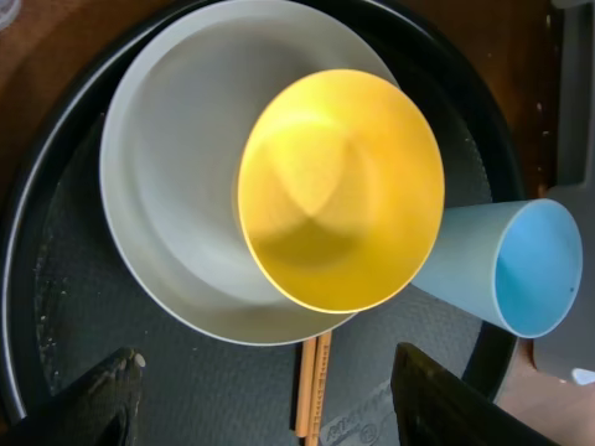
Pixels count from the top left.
The black tray @ <77, 310>: nearer than 8cm to the end effector's fingertips? (yes/no) -> No
Sideways move to line up with the yellow bowl @ <341, 186>, please. No need to be exact. -> 4cm right.
With 10cm more along my pointing direction, would I still be short of the yellow bowl @ <341, 186>? (yes/no) -> Yes
